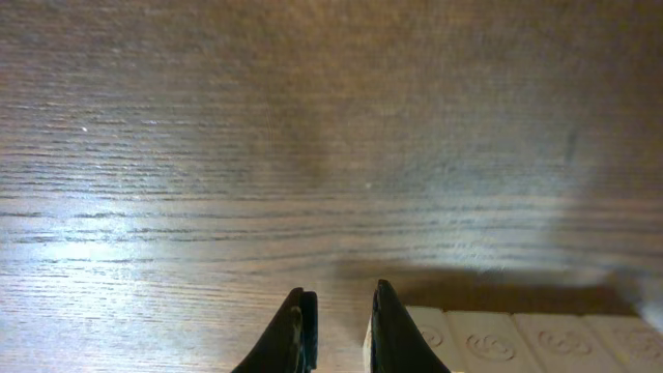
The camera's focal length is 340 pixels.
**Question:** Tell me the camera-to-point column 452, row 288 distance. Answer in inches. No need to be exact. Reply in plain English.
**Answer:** Its depth is about 5 inches.

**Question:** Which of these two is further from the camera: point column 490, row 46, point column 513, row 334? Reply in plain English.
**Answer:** Point column 513, row 334, by depth.

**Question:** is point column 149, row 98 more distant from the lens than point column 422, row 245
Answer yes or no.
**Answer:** No

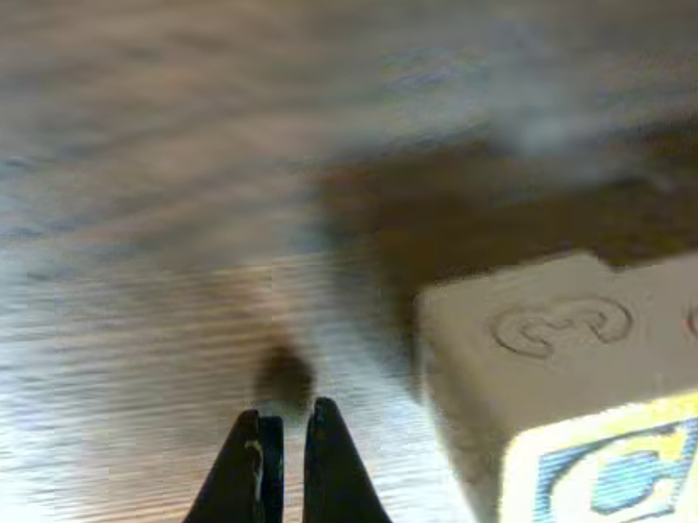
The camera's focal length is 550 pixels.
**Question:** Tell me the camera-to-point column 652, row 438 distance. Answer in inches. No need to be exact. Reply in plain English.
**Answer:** Its depth is about 3 inches.

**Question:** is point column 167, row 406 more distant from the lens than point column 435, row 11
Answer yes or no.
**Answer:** Yes

